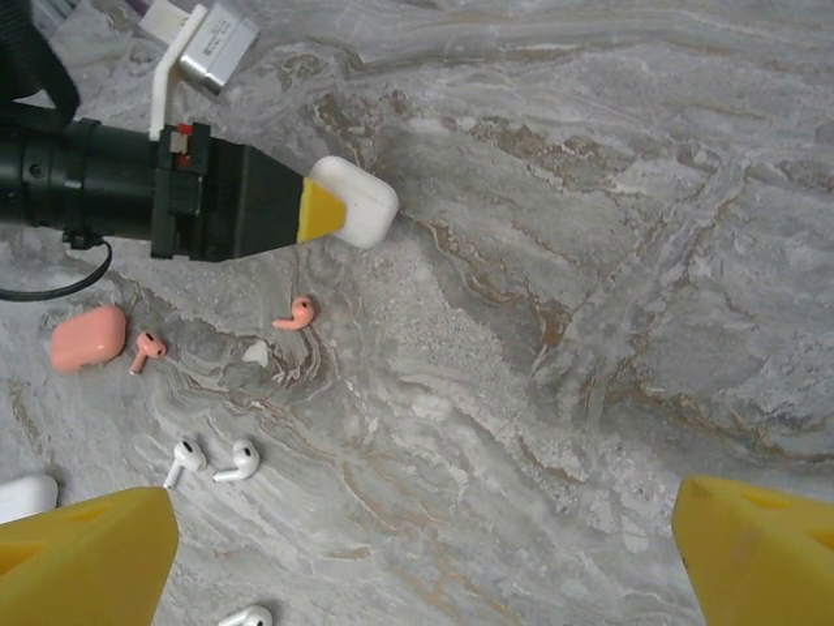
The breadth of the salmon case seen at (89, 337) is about six centimetres.
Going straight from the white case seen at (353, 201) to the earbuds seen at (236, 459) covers seventeen centimetres.
